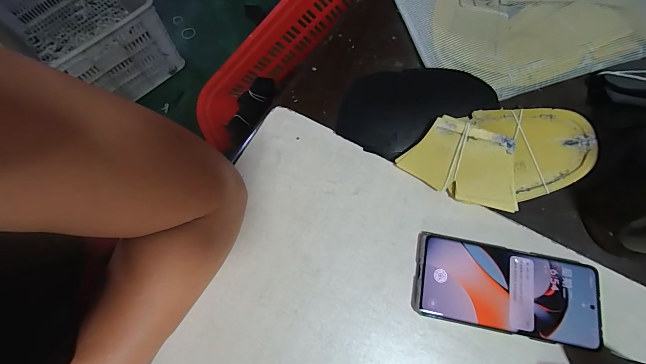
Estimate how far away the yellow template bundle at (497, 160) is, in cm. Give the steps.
Opposite edges: (394, 161), (597, 160)
Physical size across the view ≈ 20.8 cm
Apparent size = √((597 − 394)² + (161 − 160)²) = 203 px
Focal length ≈ 310 px
Distance = focal length × physical size ÷ apparent size = 310 × 20.8 ÷ 203 = 31.8 cm
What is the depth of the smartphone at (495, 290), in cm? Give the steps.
Opposite edges: (414, 276), (601, 312)
Physical size across the view ≈ 17.9 cm
Apparent size = √((601 − 414)² + (312 − 276)²) = 190 px
Distance = focal length × physical size ÷ apparent size = 310 × 17.9 ÷ 190 = 29.2 cm
